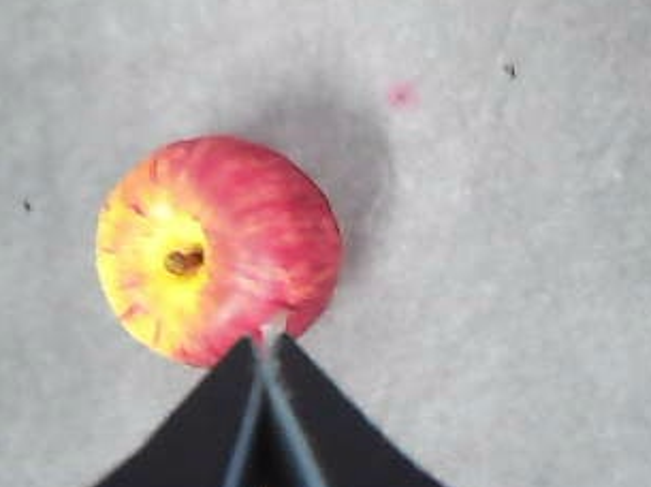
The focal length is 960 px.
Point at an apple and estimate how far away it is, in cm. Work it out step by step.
Position in the image: (216, 236)
Opposite edges: (104, 285), (329, 206)
Size in pixels = sqrt((329 - 104)**2 + (285 - 206)**2) = 238 px
Real size ~ 7.4 cm
Depth = focal length * real size / size in pixels = 960 * 7.4 / 238 = 29.8 cm
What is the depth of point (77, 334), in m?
0.371
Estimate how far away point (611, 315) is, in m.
0.290
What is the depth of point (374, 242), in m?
0.326
